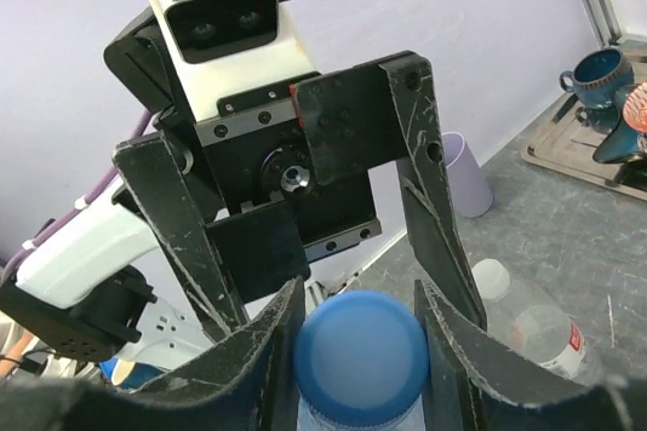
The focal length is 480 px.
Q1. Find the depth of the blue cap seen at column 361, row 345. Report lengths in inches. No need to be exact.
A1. The z-distance from the camera to the blue cap seen at column 361, row 345 is 4 inches.

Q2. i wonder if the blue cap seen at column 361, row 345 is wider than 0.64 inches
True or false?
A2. true

